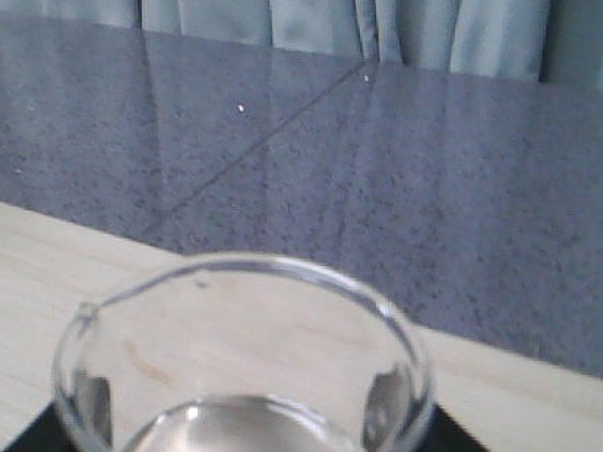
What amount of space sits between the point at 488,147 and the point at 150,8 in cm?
34.3

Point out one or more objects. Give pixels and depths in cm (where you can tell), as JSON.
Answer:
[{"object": "glass beaker", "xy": [243, 426]}, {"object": "pour lip", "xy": [88, 315], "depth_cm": 10.2}]

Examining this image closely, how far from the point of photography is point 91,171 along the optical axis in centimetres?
35.5

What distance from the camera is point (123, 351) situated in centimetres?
10.9

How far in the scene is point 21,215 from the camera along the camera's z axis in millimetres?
269

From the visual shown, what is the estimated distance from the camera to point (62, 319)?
0.707 ft

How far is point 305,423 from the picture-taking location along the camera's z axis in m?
0.124

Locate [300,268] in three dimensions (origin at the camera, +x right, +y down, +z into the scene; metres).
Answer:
(0.000, 0.007, 0.112)

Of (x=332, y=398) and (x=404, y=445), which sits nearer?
(x=404, y=445)

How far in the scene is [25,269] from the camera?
0.777 feet

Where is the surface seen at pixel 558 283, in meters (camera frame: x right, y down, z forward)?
(0.096, 0.022, 0.280)

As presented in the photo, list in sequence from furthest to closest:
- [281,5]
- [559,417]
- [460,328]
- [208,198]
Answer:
[281,5]
[208,198]
[460,328]
[559,417]

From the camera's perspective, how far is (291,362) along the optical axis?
119 mm

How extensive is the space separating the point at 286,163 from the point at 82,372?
0.277m

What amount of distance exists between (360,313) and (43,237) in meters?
0.178

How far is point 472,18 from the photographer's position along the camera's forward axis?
1.672 ft

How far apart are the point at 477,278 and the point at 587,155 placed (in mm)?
151

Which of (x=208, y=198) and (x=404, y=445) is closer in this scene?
(x=404, y=445)
